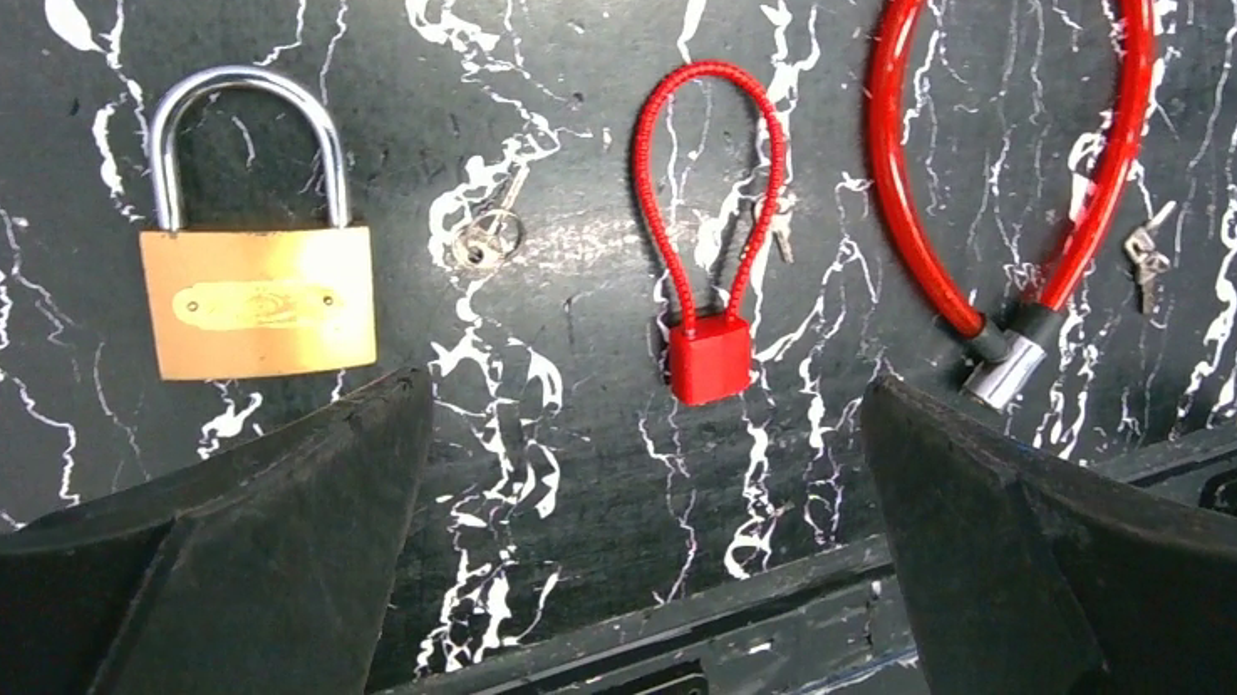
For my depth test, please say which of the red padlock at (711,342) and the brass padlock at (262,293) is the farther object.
red padlock

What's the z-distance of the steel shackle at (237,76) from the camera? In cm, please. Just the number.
22.0

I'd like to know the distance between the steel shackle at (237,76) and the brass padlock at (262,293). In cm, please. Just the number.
6.8

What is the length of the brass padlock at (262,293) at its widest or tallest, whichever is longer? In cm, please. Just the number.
9.9

